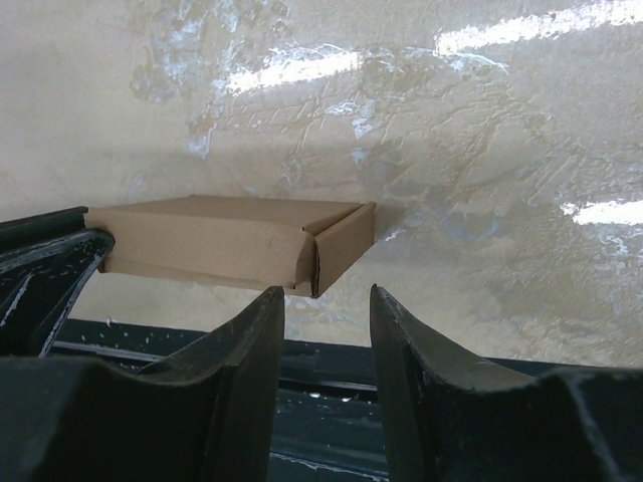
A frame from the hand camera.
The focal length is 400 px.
Q: How far must you still advance to be level with the cardboard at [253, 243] (cm)? Reply in plain English.
A: In the gripper's forward direction, the gap from the tips to the cardboard measures 2.3 cm.
Q: In which lateral direction, left or right, does the cardboard sit relative to the gripper? Reply in plain English.
A: Relative to the end effector, the cardboard falls on the left.
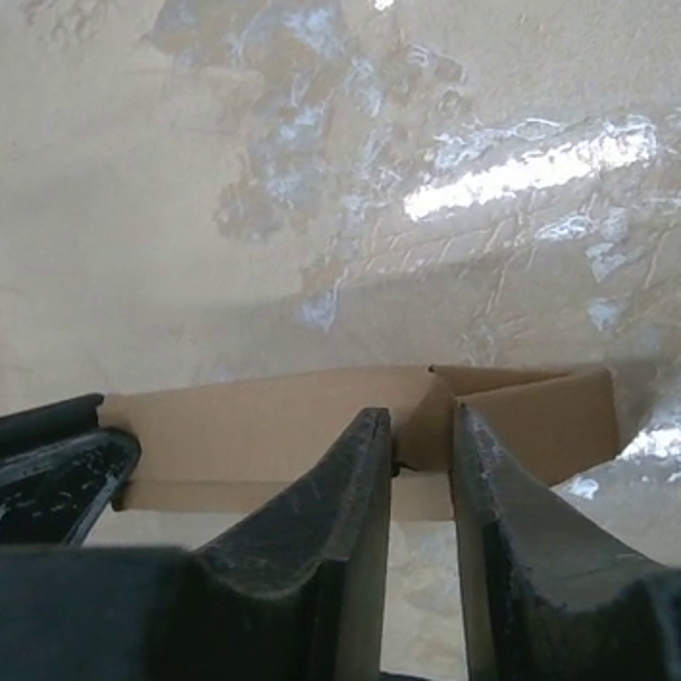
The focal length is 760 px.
Q: How far must you still advance to be level with the cardboard at [227, 447] (cm)? Reply in plain English.
A: In the gripper's forward direction, the gap from the tips to the cardboard at [227, 447] measures 2.0 cm.
Q: In which lateral direction, left or right, does the cardboard at [227, 447] sit relative to the gripper? Reply in plain English.
A: Relative to the end effector, the cardboard at [227, 447] falls on the left.
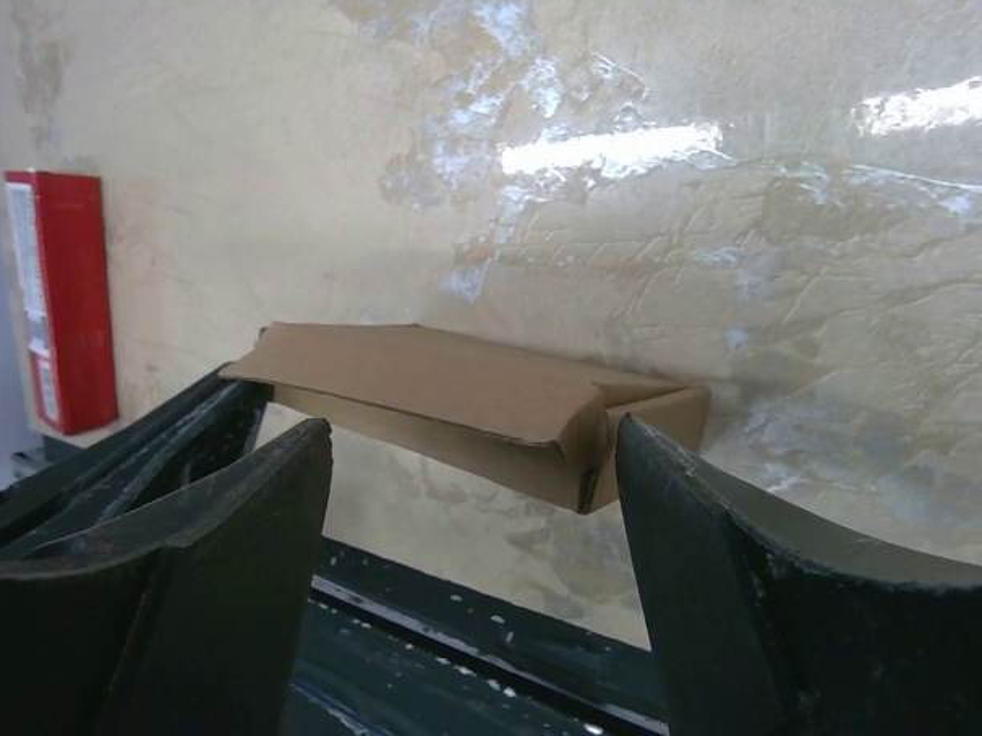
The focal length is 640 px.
Q: How far must you still advance to be level with the box at [54, 208] (cm)? Reply in plain English.
A: In the gripper's forward direction, the gap from the tips to the box at [54, 208] measures 26.8 cm.
Q: In which lateral direction, left or right, does the cardboard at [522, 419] sit relative to the gripper? Reply in plain English.
A: Relative to the end effector, the cardboard falls on the right.
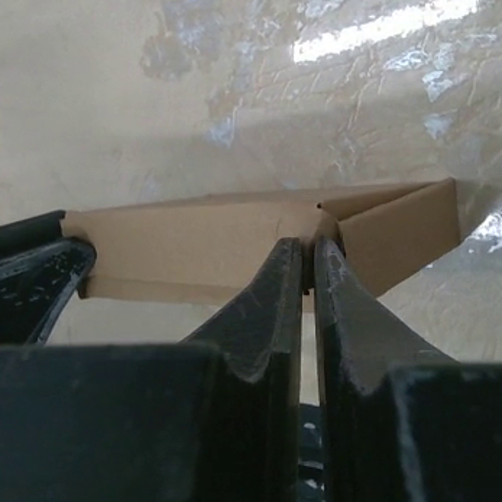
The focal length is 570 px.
Q: How far must you still advance to be level with the cardboard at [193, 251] (cm)? Reply in plain English.
A: In the gripper's forward direction, the gap from the tips to the cardboard measures 1.8 cm.
Q: In which lateral direction, left or right, does the cardboard sit relative to the gripper? Reply in plain English.
A: Relative to the end effector, the cardboard falls on the left.
